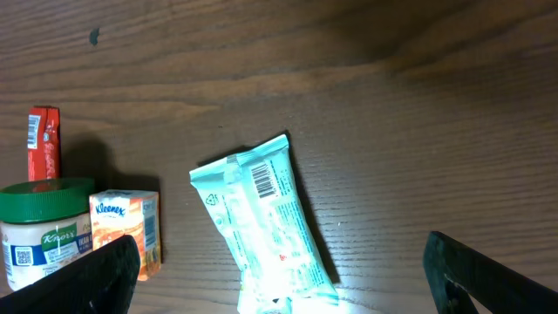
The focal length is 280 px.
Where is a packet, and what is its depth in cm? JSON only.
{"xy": [125, 209], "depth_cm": 23.0}
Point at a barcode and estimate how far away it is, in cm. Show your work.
Pixel: (260, 171)
Edge pixels: (258, 165), (267, 195)
Span in pixels = sqrt((267 - 258)^2 + (195 - 165)^2) = 31 px
Real span ≈ 2.3 cm
Depth = focal length * real span / span in pixels = 280 * 2.3 / 31 = 20.8 cm
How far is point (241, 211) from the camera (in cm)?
21.1
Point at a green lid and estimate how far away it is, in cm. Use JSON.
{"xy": [47, 200], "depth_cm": 22.2}
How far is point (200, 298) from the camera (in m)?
0.26
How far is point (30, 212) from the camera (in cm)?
21.9
